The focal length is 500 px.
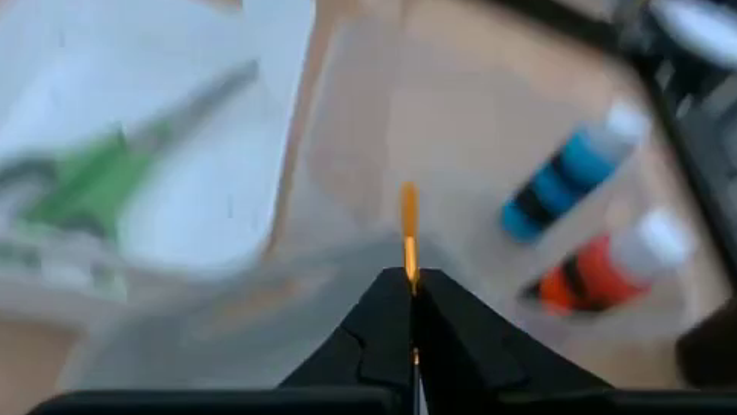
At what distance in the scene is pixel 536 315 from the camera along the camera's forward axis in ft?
0.85

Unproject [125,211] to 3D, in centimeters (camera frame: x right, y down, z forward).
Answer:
(-11.7, 0.2, 23.5)

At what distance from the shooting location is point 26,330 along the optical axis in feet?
0.63

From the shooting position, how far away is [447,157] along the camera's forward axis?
0.36 m

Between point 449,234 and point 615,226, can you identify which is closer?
point 449,234

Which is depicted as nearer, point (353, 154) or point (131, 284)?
point (131, 284)

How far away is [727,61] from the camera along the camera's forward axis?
1619mm

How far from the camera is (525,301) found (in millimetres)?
272

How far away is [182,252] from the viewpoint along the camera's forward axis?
234 millimetres

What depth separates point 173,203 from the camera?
0.25 metres

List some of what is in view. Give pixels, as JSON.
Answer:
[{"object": "thin brush", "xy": [408, 232]}]

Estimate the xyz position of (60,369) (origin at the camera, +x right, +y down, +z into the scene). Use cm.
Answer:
(-12.0, 6.4, 19.0)

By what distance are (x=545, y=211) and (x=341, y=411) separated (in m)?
0.30

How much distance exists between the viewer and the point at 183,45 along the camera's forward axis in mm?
297

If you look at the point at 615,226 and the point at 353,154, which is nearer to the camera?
the point at 353,154

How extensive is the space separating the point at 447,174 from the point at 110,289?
23.9cm

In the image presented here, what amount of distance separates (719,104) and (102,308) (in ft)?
10.53

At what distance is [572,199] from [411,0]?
0.951ft
